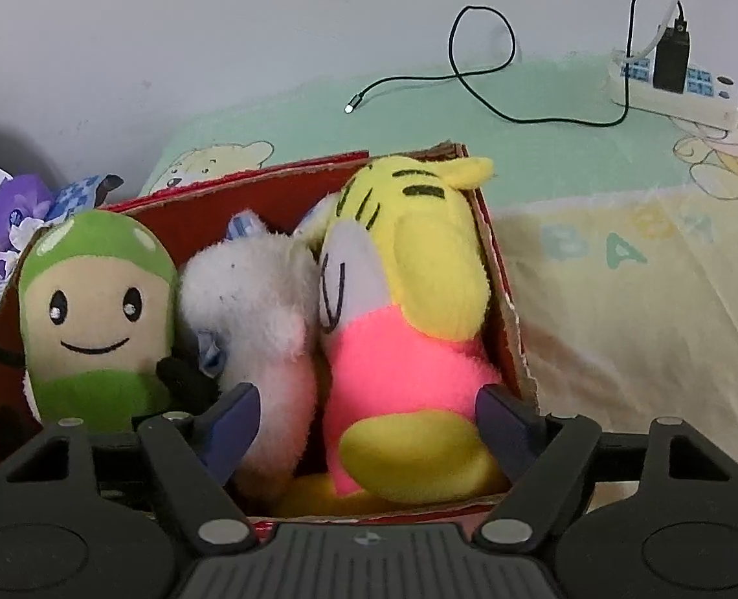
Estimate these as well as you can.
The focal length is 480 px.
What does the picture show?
A gripper is in front of a red cardboard box holding several plush toys, on a surface covered with a printed cloth.
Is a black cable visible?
Yes, near the top.
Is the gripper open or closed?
The gripper is open.
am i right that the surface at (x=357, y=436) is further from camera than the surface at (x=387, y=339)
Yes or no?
No.
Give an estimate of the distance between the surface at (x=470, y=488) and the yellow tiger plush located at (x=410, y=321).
0.067 m.
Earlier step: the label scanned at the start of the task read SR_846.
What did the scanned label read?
The scanned label read SR_846.
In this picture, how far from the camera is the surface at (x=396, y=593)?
0.048 m.
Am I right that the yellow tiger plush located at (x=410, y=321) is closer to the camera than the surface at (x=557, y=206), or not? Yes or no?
Yes.
